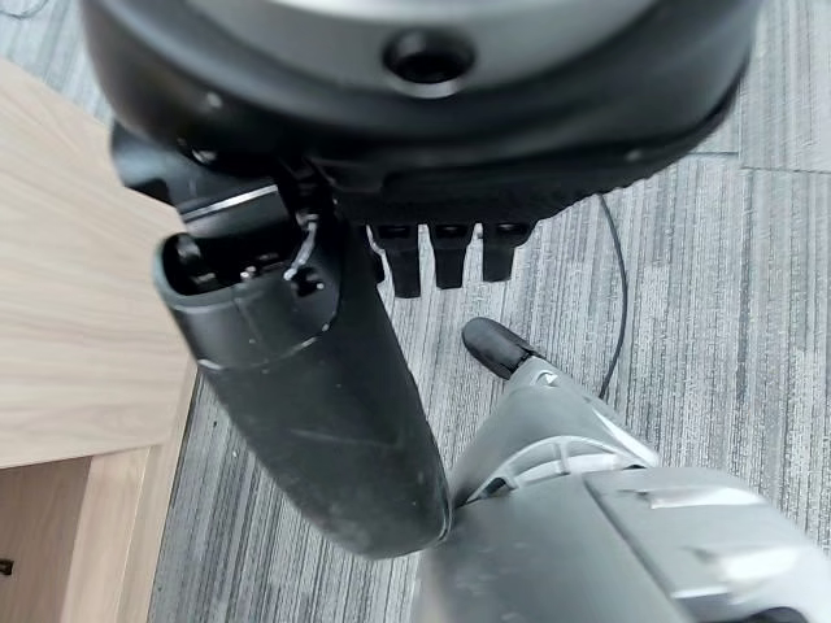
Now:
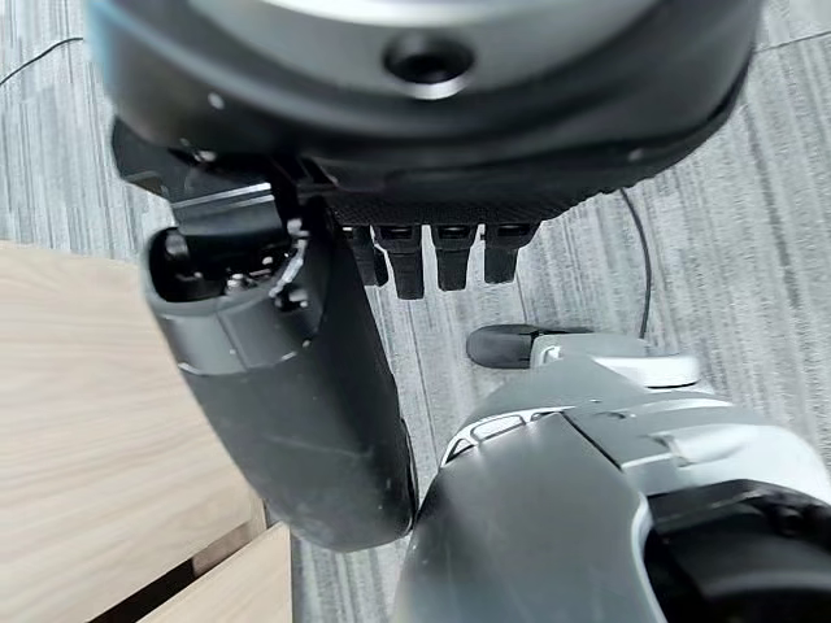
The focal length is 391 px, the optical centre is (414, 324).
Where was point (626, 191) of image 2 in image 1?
[622, 250]
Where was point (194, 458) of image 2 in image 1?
[130, 359]
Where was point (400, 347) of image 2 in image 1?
hidden
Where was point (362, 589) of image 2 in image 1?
[252, 550]
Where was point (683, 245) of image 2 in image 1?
[656, 314]
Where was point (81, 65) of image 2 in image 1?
out of view
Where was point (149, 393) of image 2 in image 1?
[110, 278]
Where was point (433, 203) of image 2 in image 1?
on the gripper
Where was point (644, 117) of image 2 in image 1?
on the gripper
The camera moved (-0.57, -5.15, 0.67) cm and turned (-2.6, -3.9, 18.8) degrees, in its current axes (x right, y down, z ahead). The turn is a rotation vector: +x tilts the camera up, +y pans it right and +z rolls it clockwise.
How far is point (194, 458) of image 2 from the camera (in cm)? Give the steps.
Match in image 1: (130, 359)
Lens distortion: small
With the camera's turn undone = (130, 359) rotated by (2.6, 3.9, -18.8) degrees = (192, 421)
Disparity in y = 421 − 458 = -37 px
Pixels from centre = 421 − 324 = 97 px
Depth = (focal length × move down − pixels from centre × move ahead) / disparity = (391 × (-5.15) − 97 × 0.67) / (-37) = (-2013.65 − 64.99) / (-37) = -2078.64 / (-37) = 56.2 cm
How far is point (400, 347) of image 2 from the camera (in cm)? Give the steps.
Match in image 1: hidden, so can't triangulate
Depth by eye ≈ 65.3 cm
